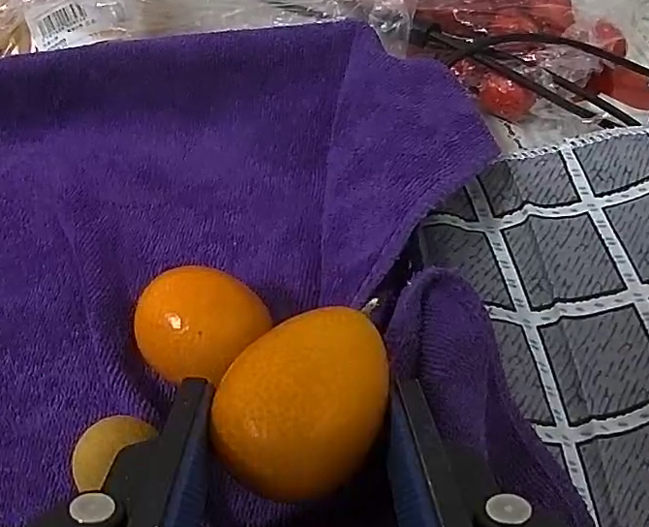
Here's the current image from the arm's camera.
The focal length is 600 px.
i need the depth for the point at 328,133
Approximately 21.4 cm.

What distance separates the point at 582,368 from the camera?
Approximately 16.0 cm.

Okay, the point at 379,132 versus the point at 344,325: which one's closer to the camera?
The point at 344,325.

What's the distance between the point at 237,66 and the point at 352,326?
Approximately 14.3 cm.

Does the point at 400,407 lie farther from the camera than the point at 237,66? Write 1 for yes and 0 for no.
0

